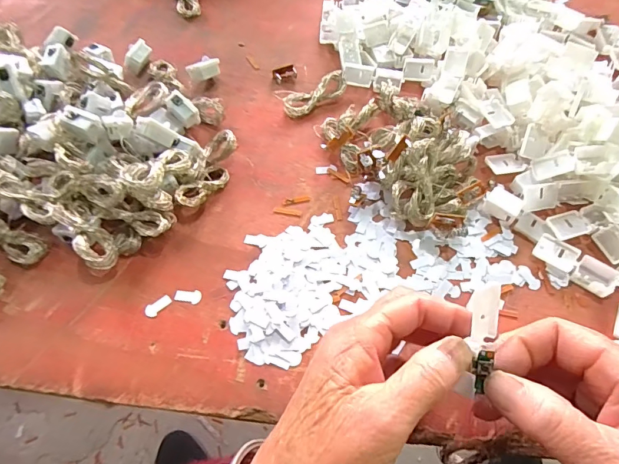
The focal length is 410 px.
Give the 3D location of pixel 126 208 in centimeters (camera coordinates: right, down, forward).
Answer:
(-13.6, -1.7, 31.0)

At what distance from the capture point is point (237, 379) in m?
0.255

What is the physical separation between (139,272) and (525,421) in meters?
0.250

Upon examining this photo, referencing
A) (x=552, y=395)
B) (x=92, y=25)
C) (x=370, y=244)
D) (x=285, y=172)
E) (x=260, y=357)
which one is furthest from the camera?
(x=92, y=25)

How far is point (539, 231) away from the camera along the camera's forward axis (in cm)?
30.0

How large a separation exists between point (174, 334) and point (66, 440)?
2.137ft

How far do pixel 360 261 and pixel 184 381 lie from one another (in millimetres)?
139

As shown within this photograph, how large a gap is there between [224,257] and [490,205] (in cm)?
20.4

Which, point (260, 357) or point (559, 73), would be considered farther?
point (559, 73)

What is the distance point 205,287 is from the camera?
288mm

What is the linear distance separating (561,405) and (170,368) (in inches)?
8.35

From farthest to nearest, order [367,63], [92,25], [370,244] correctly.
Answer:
1. [92,25]
2. [367,63]
3. [370,244]

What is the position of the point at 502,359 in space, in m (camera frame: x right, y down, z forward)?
(0.091, 0.060, 0.190)

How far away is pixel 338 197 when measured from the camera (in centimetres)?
32.4

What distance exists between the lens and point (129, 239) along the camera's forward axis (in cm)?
30.0

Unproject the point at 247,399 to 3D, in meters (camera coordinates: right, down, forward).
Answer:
(-0.037, 0.101, 0.249)

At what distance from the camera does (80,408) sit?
2.511 ft

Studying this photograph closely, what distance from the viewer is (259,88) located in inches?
15.31

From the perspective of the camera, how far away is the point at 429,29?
15.17 inches

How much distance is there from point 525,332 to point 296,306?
13.8cm

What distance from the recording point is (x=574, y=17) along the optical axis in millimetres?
409

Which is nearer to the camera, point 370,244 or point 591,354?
point 591,354

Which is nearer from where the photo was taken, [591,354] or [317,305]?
[591,354]
